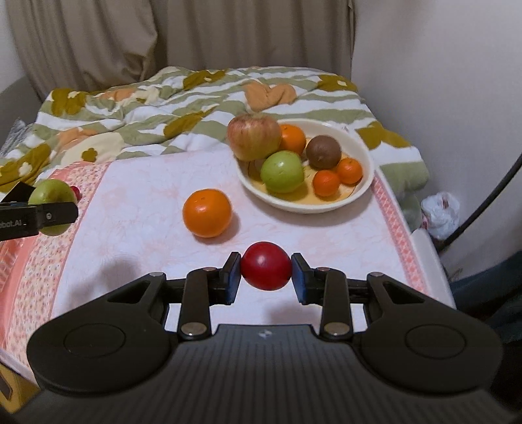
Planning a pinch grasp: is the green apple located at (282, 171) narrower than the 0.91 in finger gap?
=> No.
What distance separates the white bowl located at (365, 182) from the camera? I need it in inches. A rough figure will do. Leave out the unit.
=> 12
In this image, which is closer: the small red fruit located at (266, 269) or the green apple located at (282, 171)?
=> small red fruit
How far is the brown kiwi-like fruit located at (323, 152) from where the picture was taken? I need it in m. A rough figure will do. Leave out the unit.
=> 0.33
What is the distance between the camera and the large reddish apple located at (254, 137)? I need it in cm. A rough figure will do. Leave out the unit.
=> 29
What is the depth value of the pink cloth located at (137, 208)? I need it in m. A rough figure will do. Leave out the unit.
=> 0.32
